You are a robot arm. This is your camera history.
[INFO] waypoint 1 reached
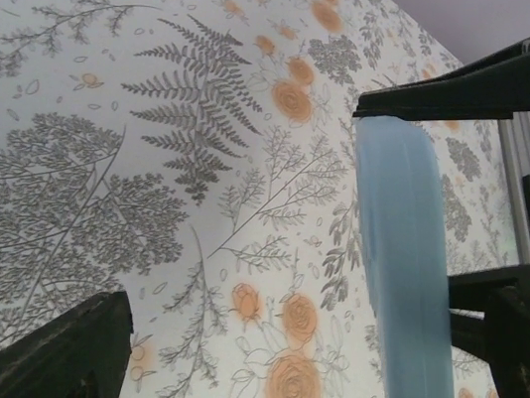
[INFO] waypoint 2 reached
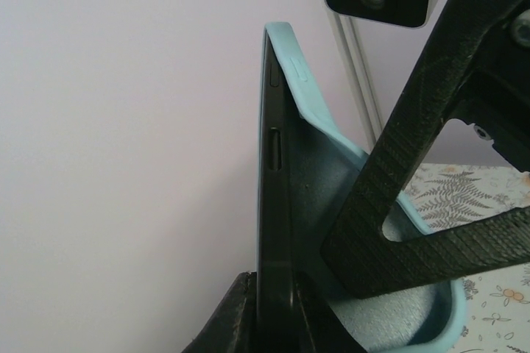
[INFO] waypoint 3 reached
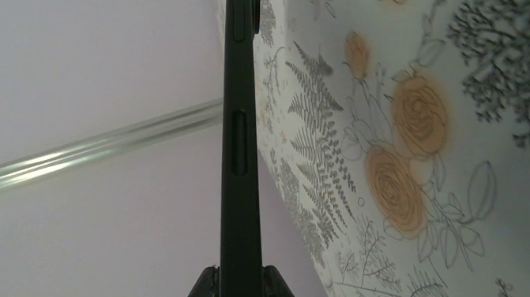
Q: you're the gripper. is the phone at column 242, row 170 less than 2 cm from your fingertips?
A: No
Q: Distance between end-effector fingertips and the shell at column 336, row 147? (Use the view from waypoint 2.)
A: 4.6 cm
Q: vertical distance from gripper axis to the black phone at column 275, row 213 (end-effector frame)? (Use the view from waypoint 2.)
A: Up by 2.9 cm
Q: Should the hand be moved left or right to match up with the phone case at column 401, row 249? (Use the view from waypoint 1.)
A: Right
